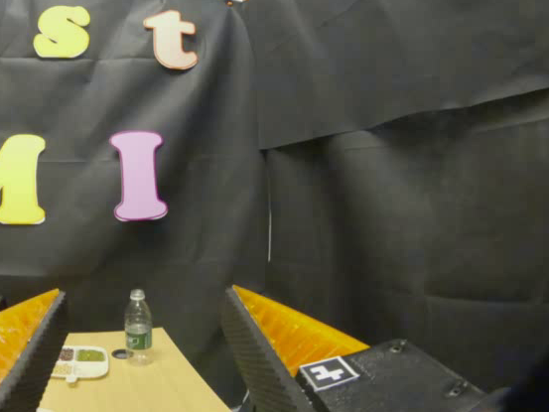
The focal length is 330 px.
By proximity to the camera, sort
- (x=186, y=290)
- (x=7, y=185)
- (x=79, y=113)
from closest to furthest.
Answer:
1. (x=7, y=185)
2. (x=79, y=113)
3. (x=186, y=290)

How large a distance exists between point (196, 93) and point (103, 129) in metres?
0.349

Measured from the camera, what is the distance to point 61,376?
1.575 feet

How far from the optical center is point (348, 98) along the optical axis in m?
0.801

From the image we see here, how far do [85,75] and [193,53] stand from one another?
0.414 meters

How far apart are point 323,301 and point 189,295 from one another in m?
0.427

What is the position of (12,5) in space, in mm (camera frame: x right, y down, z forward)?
(-846, -828, 626)

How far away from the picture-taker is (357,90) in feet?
2.534

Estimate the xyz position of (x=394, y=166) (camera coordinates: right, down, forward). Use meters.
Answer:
(0.290, -0.090, 0.714)

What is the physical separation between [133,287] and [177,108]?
0.670 metres

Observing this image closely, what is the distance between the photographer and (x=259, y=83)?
1.121m

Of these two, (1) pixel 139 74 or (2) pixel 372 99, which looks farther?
(1) pixel 139 74

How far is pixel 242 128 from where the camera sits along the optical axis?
110.7cm

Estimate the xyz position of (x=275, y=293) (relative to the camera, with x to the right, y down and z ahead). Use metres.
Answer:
(0.022, 0.328, 1.054)

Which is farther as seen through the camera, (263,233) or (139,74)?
(263,233)

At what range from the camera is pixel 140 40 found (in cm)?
92.2

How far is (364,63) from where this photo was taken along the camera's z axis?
2.423 ft

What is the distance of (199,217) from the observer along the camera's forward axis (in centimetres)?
101.6

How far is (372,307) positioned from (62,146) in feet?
3.291

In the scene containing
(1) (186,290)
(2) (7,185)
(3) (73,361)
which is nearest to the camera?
(3) (73,361)

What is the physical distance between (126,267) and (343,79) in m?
0.869

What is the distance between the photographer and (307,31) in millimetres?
881

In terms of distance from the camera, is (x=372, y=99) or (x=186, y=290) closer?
(x=372, y=99)
